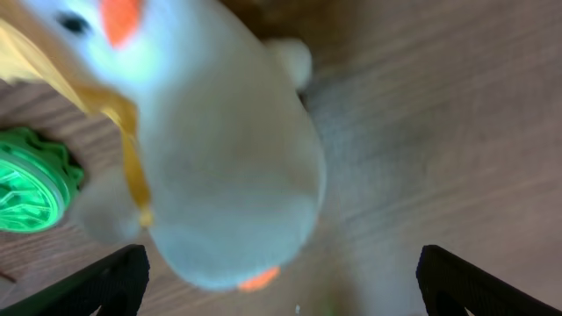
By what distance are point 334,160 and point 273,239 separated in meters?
0.079

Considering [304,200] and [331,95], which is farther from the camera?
[331,95]

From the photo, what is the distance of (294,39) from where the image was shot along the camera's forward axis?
0.399ft

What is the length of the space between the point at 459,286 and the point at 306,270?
0.154 m

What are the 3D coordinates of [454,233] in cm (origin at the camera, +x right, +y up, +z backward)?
(12.4, -5.4, -19.9)

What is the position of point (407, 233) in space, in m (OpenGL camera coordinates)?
(0.090, -0.053, -0.196)

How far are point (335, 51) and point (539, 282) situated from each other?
0.273m

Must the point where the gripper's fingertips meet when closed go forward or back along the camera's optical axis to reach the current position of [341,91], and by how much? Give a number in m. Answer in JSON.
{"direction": "forward", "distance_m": 0.041}

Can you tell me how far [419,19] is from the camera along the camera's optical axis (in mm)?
119

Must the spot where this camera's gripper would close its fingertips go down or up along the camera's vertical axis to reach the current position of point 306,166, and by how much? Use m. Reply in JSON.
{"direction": "up", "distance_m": 0.032}

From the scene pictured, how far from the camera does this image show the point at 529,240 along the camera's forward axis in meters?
0.207

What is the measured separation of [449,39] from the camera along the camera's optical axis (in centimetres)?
12.4

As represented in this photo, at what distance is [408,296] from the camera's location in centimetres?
24.3

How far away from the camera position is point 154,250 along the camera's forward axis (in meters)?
0.194

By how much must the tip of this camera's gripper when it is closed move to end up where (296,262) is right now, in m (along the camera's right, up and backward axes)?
(0.013, -0.043, -0.114)

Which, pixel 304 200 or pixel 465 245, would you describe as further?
pixel 465 245

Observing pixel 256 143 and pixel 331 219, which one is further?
pixel 331 219

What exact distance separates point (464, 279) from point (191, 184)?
0.252 feet

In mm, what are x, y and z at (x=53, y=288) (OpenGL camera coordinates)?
(-51, -30, -64)

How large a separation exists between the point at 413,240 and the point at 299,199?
150mm

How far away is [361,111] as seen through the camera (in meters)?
0.142

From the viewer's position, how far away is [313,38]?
12.2 cm

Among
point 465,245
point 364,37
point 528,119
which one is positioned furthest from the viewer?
point 465,245

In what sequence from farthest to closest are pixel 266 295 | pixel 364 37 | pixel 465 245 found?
pixel 266 295 > pixel 465 245 > pixel 364 37

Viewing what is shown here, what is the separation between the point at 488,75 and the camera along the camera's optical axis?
0.135 metres

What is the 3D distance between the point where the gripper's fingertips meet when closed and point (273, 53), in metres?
0.081

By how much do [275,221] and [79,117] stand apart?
11.4 centimetres
